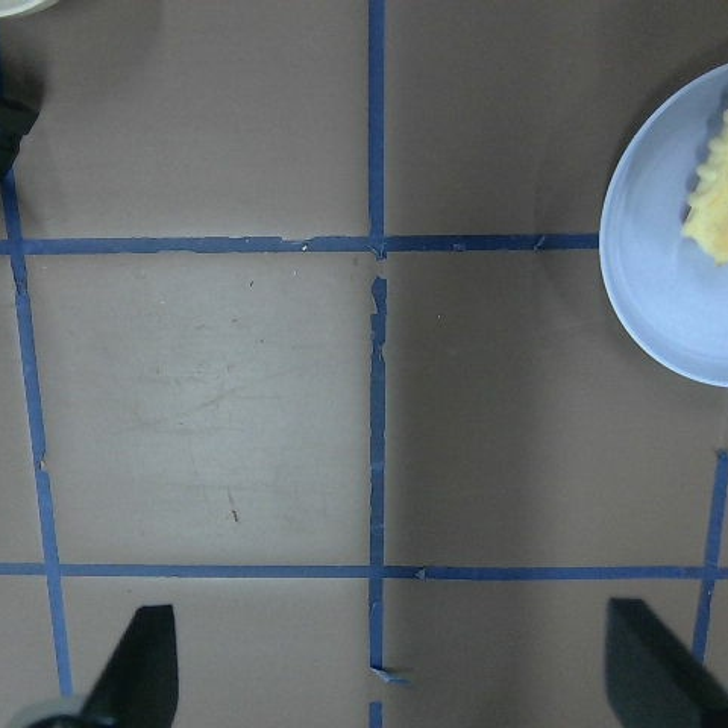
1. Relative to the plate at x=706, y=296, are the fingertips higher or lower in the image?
lower
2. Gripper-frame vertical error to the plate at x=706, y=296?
71mm up
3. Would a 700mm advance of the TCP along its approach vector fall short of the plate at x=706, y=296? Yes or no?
no
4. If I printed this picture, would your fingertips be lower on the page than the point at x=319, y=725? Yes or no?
no
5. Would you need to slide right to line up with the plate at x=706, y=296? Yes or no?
yes
